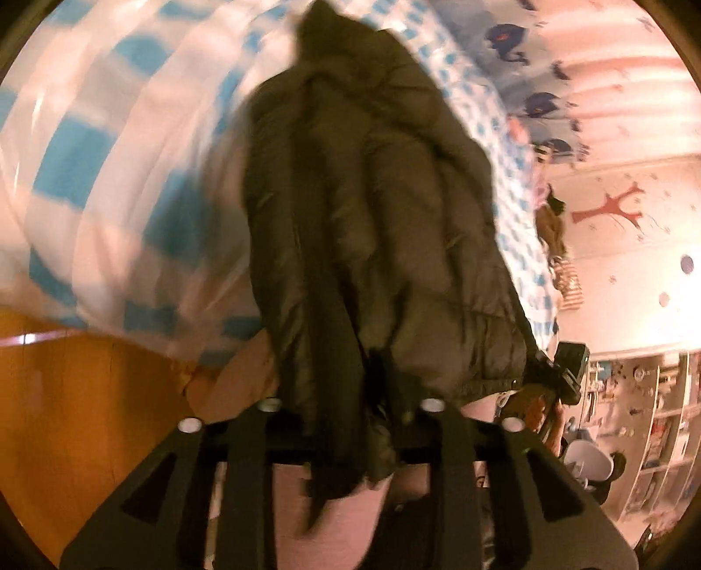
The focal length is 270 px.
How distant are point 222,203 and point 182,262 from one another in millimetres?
51

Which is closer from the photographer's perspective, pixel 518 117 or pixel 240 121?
pixel 240 121

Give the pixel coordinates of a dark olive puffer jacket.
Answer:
[373,210]

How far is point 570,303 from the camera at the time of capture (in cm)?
135.2

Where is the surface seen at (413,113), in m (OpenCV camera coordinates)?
(0.050, -0.133, 0.174)

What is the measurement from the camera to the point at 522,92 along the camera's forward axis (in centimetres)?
85.5

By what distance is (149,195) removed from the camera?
129 millimetres

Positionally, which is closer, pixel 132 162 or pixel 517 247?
pixel 132 162

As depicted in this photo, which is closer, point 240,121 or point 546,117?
point 240,121

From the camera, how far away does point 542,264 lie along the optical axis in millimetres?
1035

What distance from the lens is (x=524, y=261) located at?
33.51 inches

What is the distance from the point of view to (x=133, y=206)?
123 millimetres

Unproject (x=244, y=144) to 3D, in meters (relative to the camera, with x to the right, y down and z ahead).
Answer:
(-0.081, -0.110, 0.180)

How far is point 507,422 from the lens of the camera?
0.207 ft

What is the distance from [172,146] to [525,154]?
4.722 ft

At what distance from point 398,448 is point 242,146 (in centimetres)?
21.4

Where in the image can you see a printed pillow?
(525, 65)

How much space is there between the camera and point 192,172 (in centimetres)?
15.0

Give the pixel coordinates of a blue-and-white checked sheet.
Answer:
(109, 175)

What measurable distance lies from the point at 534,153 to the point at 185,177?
171.6 cm
